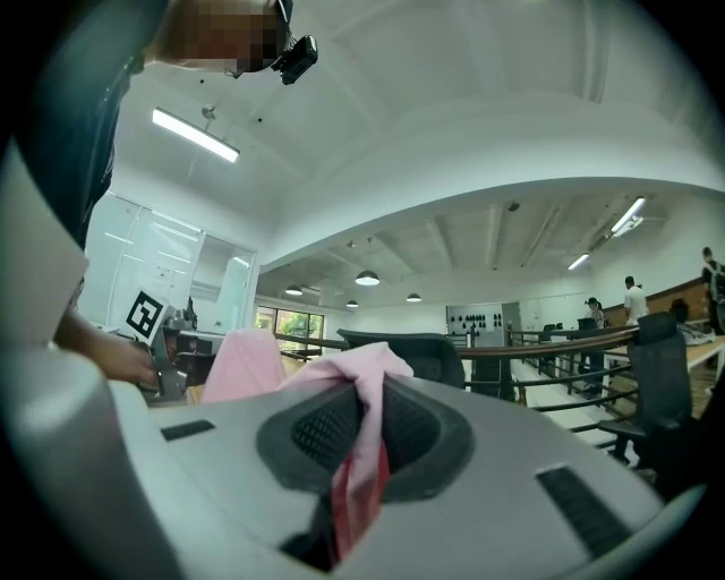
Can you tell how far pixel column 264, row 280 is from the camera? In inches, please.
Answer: Around 220.0 in.
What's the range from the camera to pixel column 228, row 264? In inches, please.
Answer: Looks like 101.5 in.
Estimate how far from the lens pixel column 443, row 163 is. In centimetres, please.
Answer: The camera is 139.2 cm from pixel column 443, row 163.
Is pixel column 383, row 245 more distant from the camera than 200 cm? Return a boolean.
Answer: True
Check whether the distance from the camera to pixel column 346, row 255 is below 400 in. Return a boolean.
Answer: True
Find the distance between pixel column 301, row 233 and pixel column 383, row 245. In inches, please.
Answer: That's roughly 126.0 in.
